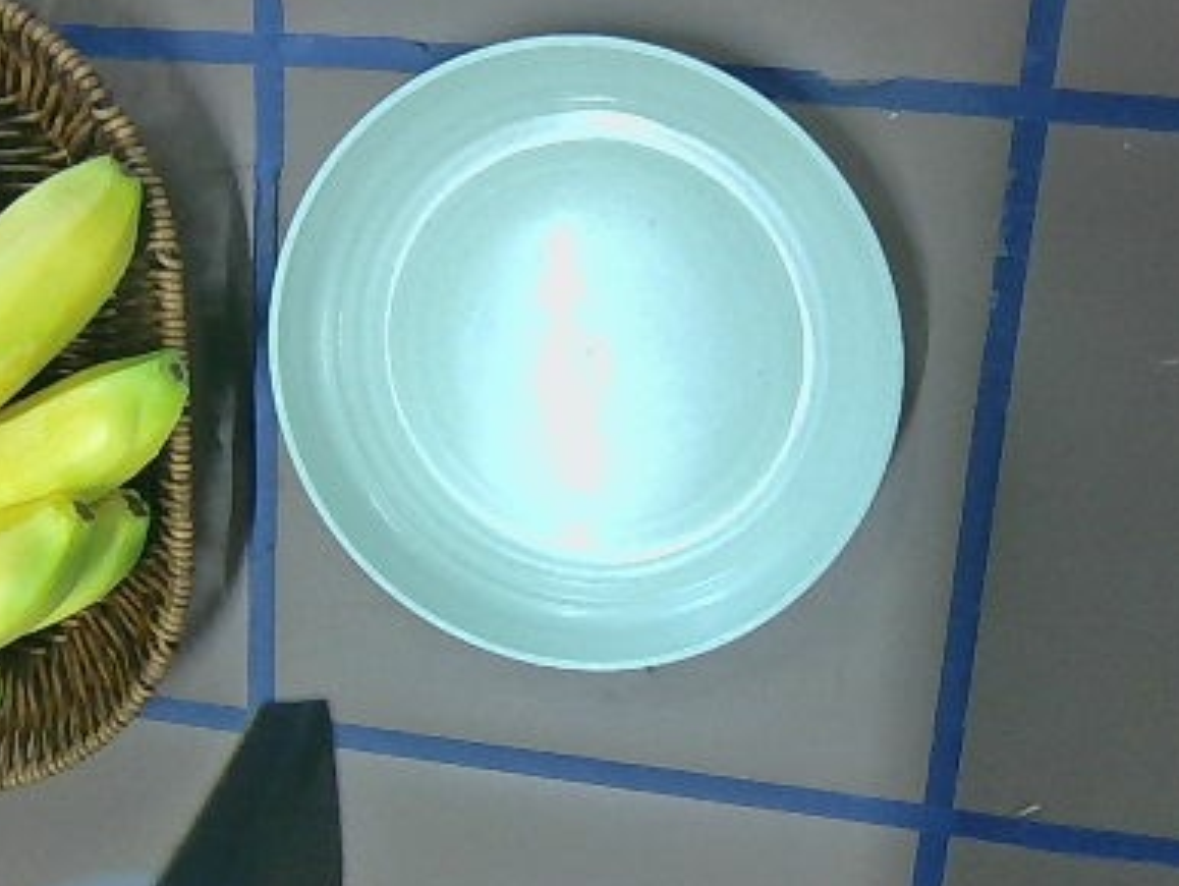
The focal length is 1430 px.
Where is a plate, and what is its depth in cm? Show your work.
Position in the image: (591, 362)
Opposite edges: (270, 351), (902, 351)
Apparent size = 902 − 270 = 632 px
True size ≈ 19.5 cm
Depth = focal length × true size / apparent size = 1430 × 19.5 / 632 = 44.1 cm
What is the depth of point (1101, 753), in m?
0.464
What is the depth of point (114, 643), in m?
0.484
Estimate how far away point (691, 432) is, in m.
0.451
